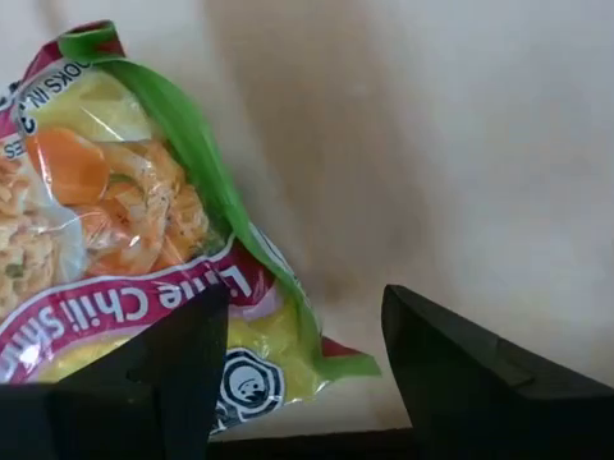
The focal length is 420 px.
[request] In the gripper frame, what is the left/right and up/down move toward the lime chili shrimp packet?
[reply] left 2.2 in and up 0.9 in
